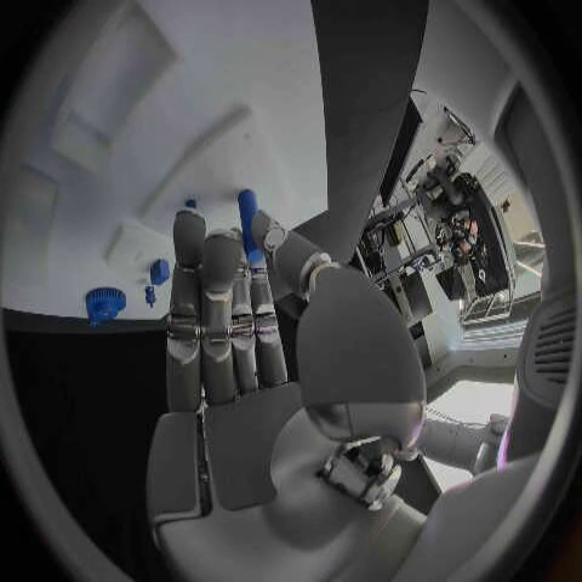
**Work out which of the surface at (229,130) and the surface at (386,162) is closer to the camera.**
The surface at (229,130)

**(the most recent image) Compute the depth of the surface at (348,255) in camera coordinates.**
About 51.5 centimeters

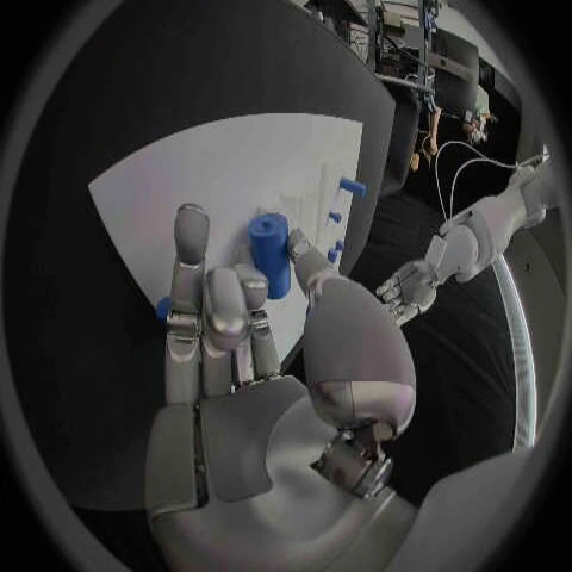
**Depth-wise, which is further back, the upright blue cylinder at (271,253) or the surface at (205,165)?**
The upright blue cylinder at (271,253)

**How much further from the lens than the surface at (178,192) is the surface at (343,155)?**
About 13.5 centimeters

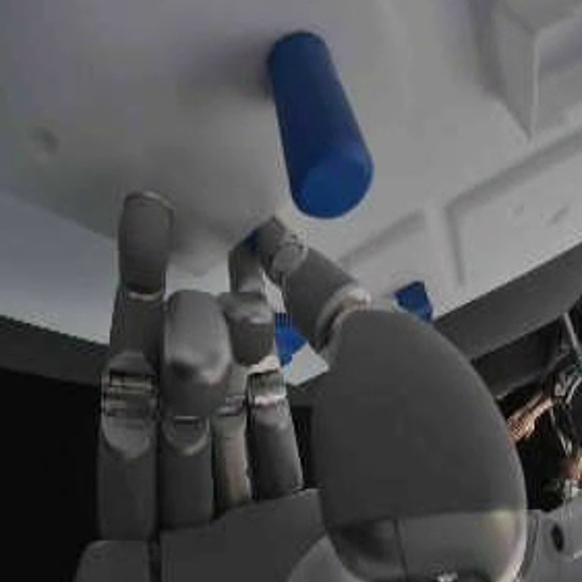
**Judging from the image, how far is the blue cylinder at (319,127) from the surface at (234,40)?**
About 4.8 centimeters

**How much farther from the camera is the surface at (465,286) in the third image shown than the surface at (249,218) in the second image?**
8.8 centimeters

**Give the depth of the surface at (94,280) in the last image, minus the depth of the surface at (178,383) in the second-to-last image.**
6.6 centimeters

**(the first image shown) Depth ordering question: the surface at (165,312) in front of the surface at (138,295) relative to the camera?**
No

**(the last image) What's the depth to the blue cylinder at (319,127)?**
About 4.7 centimeters

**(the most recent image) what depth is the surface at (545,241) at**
About 18.0 centimeters

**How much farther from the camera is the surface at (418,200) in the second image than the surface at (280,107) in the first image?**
204.1 centimeters

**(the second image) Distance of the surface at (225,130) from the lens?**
About 8.7 centimeters

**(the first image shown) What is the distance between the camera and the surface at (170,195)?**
About 9.9 centimeters

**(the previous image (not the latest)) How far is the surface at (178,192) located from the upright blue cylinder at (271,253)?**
About 7.7 centimeters

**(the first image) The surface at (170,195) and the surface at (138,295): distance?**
About 17.9 centimeters

